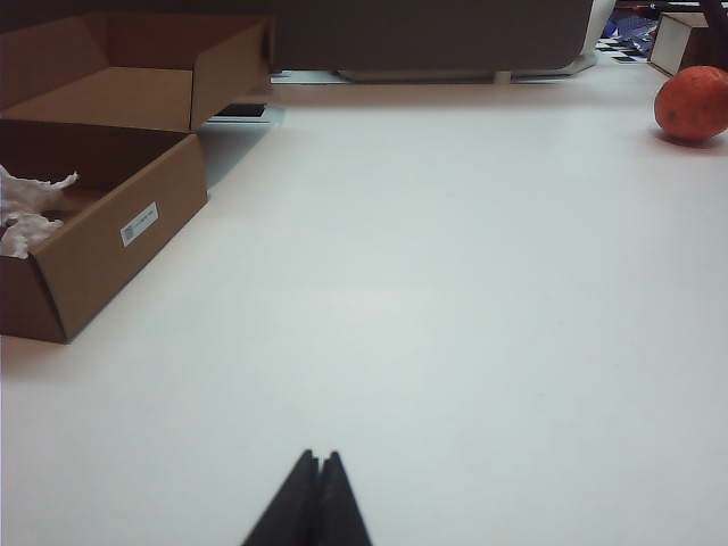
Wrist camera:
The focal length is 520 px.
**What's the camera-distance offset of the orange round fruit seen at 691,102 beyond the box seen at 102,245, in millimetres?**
203 millimetres.

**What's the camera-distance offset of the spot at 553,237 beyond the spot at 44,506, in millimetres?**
178 millimetres.

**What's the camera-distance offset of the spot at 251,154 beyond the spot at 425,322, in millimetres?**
211 millimetres.

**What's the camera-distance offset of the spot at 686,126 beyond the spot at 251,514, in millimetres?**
318 millimetres.

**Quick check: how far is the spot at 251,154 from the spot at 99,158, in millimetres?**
143 millimetres.

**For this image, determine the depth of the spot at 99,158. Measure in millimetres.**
445 millimetres.

